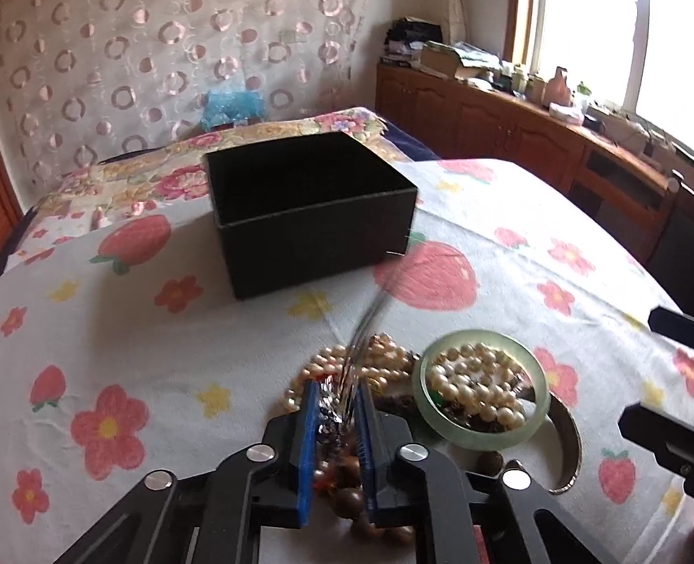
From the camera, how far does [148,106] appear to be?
57.56 inches

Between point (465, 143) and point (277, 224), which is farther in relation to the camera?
point (465, 143)

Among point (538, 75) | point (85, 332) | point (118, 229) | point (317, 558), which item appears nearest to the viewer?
point (317, 558)

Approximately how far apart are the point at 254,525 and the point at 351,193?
0.860 feet

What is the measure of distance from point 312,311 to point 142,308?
0.387 feet

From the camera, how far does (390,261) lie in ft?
0.79

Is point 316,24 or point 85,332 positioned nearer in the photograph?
point 85,332

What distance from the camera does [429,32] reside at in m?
1.62

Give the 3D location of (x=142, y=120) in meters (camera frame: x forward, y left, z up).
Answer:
(1.495, 1.158, 0.957)

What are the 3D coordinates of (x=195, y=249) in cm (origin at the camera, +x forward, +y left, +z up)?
(24.2, 11.9, 2.7)

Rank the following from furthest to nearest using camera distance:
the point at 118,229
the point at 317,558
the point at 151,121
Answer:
the point at 151,121
the point at 118,229
the point at 317,558

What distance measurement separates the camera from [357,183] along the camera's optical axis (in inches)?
10.71

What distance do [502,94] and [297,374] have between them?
5.475 ft

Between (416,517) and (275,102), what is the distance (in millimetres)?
2147

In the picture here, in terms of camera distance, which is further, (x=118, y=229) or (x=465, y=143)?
(x=465, y=143)

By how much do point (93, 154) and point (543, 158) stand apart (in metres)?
2.33

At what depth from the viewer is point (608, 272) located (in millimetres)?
255

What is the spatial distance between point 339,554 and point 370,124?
138.9 centimetres

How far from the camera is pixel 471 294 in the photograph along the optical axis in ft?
0.72

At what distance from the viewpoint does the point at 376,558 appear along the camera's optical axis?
102 mm

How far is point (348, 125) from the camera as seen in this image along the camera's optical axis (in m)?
1.27

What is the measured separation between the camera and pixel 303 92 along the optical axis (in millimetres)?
1827

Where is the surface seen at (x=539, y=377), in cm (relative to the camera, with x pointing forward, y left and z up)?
(14.4, -9.9, -4.7)
